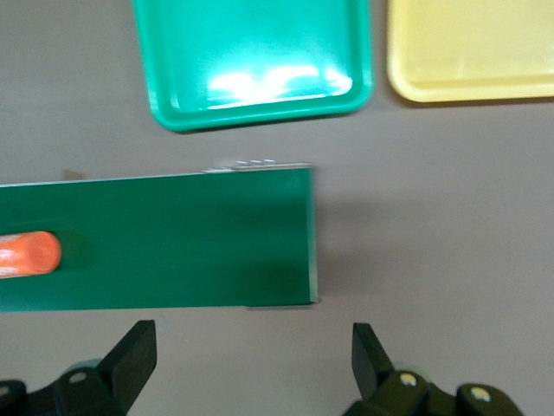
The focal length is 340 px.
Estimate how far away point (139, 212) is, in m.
0.360
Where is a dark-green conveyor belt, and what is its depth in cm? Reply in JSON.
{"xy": [174, 235], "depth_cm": 36.3}
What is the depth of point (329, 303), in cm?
44.4
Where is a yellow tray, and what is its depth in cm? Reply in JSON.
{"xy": [472, 52], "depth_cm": 37.3}
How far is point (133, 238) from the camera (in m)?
0.366
